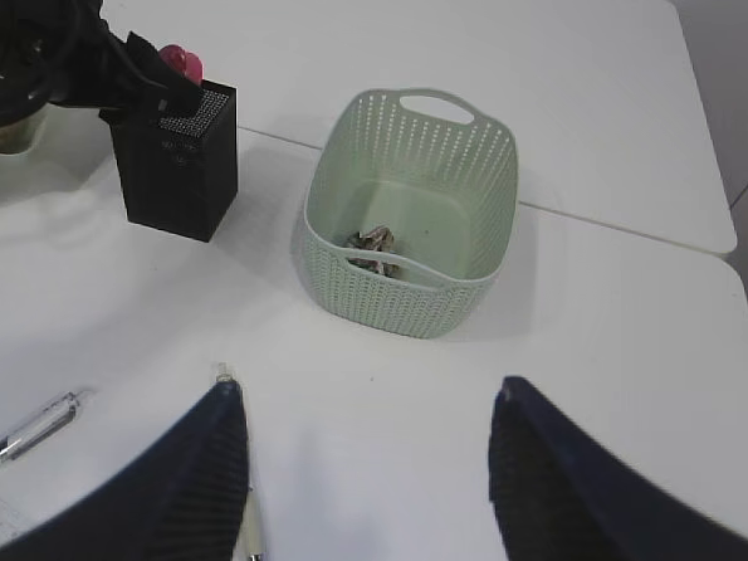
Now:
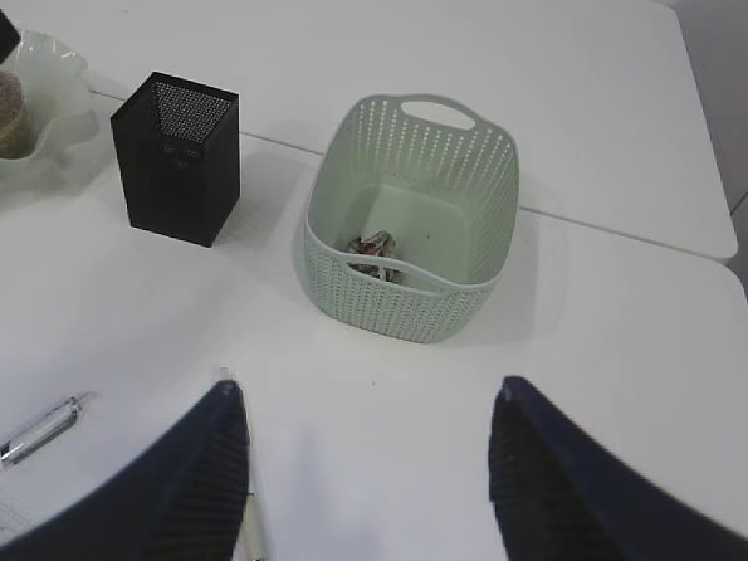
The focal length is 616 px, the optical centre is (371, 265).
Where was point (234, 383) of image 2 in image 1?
[234, 381]
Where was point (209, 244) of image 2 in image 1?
[207, 239]
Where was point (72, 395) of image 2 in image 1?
[69, 391]
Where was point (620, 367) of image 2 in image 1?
[619, 362]
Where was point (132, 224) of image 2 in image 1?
[130, 219]
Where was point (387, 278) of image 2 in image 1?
[386, 273]
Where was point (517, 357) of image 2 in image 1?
[516, 353]
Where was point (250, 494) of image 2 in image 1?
[250, 490]
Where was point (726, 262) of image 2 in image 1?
[725, 257]
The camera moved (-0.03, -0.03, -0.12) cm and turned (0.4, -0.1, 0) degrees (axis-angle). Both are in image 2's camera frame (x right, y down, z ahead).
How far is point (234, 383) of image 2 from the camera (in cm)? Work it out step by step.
Same point in image 1: (234, 381)
Lens distortion: small
Corrected for the turn = (234, 381) rotated by (-0.4, 0.1, 0) degrees = (235, 385)
Shift in y = 385 − 383 = 2 px, too small to triangulate
Estimated depth ≈ 42.2 cm
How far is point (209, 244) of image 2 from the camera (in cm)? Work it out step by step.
Same point in image 1: (207, 239)
Lens distortion: small
Corrected for the turn = (207, 239) rotated by (-0.4, 0.1, 0) degrees = (208, 243)
Shift in x = 208 − 209 = -1 px, too small to triangulate
Estimated depth ≈ 52.1 cm
